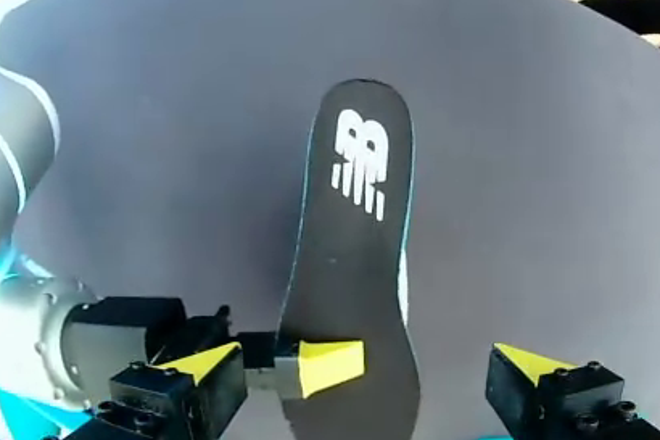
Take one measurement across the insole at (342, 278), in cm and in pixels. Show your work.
True size ~ 6.0 cm
Edge pixels: (289, 279), (398, 277)
Apparent size = sqrt((398 - 289)**2 + (279 - 277)**2) = 109 px
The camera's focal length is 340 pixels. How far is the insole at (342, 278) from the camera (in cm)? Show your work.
Depth = focal length * true size / apparent size = 340 * 6.0 / 109 = 18.7 cm
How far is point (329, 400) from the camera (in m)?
0.187
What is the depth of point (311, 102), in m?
0.352
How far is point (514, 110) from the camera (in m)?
0.362
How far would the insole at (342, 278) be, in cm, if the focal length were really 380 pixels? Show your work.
Depth = focal length * true size / apparent size = 380 * 6.0 / 109 = 20.9 cm
